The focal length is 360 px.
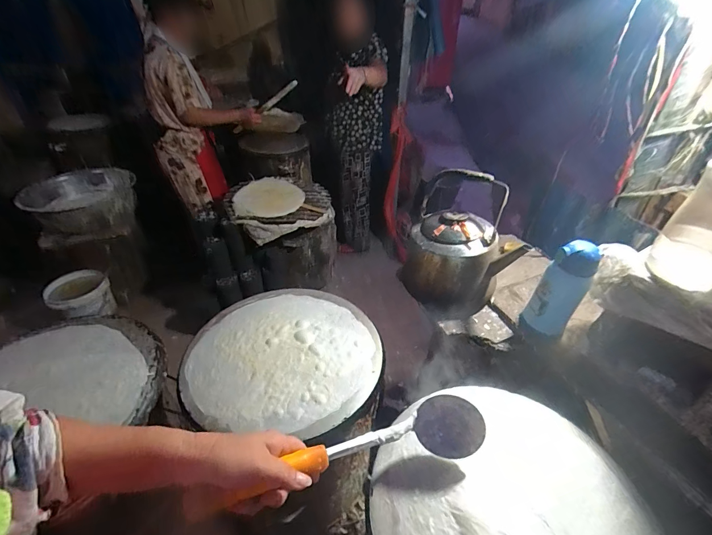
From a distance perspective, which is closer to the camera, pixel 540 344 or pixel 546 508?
pixel 546 508

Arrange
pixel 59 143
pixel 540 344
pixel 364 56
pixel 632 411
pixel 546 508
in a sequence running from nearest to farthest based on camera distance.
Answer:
pixel 546 508, pixel 632 411, pixel 540 344, pixel 364 56, pixel 59 143

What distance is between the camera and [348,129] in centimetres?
210.5

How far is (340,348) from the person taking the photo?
2.309 feet

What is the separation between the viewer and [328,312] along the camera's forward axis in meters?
0.799

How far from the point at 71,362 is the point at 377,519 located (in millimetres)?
604

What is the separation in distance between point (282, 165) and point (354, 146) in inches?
18.75

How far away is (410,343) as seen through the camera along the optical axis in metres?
1.847

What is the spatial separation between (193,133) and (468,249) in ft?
5.339

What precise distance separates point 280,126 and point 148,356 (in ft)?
5.075

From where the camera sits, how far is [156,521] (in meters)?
0.720

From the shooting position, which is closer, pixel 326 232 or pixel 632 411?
pixel 632 411

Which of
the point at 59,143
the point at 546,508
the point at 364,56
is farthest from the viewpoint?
the point at 59,143

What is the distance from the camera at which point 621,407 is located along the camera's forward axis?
24.03 inches

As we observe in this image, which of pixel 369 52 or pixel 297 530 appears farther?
pixel 369 52

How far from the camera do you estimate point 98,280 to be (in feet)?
6.195

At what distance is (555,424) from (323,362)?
1.323ft

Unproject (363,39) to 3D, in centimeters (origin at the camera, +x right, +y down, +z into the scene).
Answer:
(4.3, -127.0, 200.5)

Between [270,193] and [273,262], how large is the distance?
1.121ft

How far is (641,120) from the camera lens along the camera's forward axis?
0.812 m

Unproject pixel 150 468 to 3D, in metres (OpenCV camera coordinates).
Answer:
(-0.188, 0.183, 0.329)

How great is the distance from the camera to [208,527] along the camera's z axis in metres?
0.741

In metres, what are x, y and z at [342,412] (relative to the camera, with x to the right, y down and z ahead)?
(-0.023, 0.242, 0.599)
